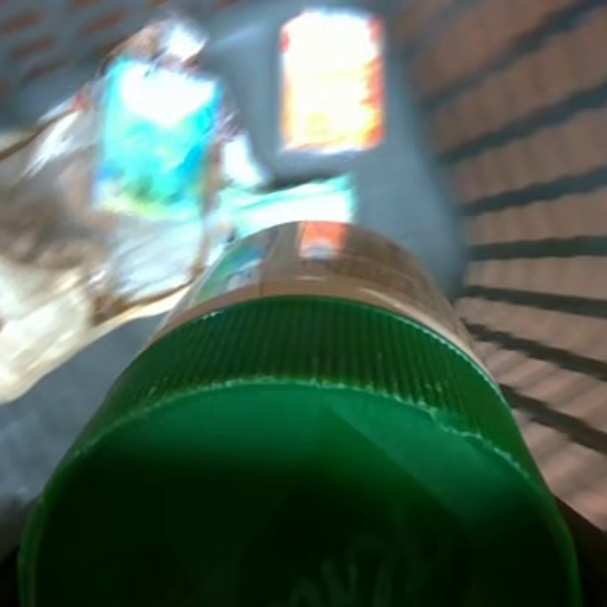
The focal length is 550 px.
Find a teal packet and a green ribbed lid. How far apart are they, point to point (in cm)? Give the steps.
Teal packet: at (161, 100), depth ≈ 26.9 cm
Green ribbed lid: at (295, 471), depth ≈ 6.8 cm
Offset across the image ≈ 14.1 cm
Depth offset = 26.9 - 6.8 = 20.1 cm
Straight-line distance = √(offset across the image² + depth offset²) = √(14.1² + 20.1²) = 24.6 cm
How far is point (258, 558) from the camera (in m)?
0.073
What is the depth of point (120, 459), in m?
0.065
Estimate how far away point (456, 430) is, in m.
0.062
